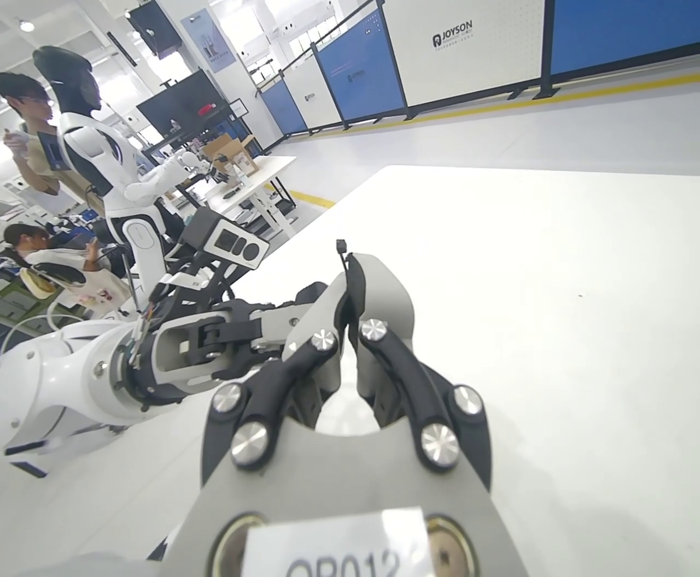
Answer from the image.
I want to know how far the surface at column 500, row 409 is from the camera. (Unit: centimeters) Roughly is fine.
23 cm from the camera.
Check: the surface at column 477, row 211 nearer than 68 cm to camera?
yes
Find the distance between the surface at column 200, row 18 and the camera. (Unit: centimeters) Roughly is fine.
It's about 333 cm away.
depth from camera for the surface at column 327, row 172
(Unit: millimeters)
That's 2868 mm.
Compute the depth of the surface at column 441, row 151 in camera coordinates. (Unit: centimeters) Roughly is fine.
The depth is 207 cm.
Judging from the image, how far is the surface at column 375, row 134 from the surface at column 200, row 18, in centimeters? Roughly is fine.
approx 300 cm
